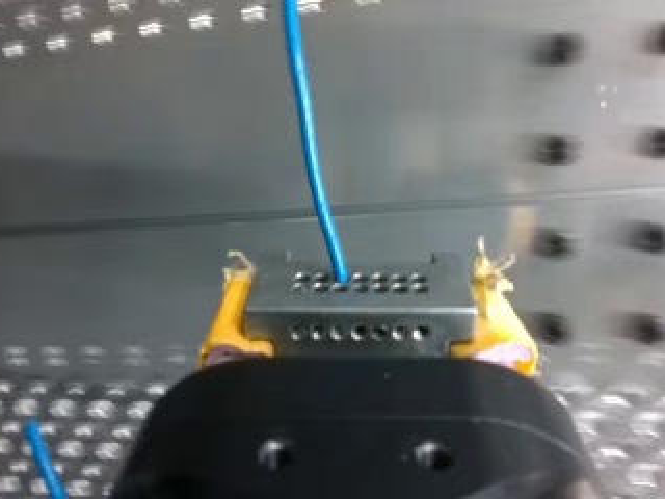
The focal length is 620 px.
more distant of pixel (489, 36) / the connector at (356, 312): Pixel (489, 36).
pixel (574, 117) depth value: 0.197 metres.
depth to pixel (109, 140): 0.246 metres.
pixel (593, 233) z distance from camera: 0.203 metres.
